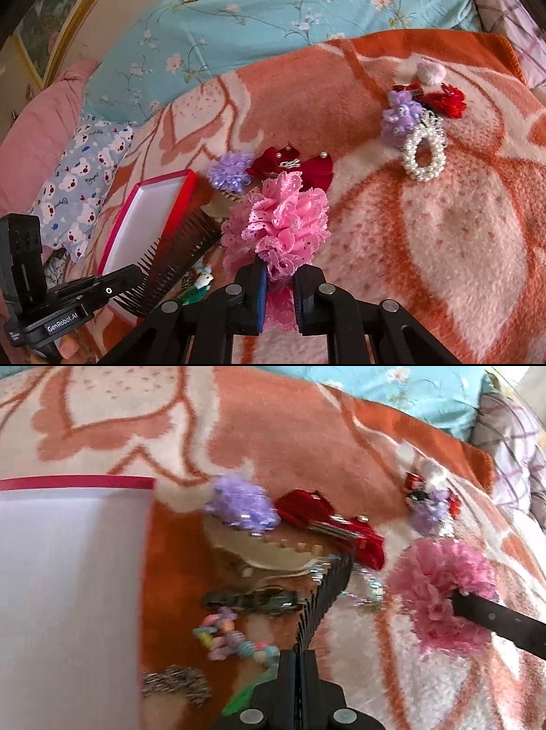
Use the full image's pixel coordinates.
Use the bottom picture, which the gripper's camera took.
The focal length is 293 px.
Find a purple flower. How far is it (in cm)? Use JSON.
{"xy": [242, 503], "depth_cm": 25.8}
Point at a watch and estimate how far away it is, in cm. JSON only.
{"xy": [253, 600], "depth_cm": 24.5}
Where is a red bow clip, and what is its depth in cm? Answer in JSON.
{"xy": [334, 523], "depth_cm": 29.7}
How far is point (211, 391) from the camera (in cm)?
37.3
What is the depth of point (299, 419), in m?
0.43
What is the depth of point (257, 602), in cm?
24.2
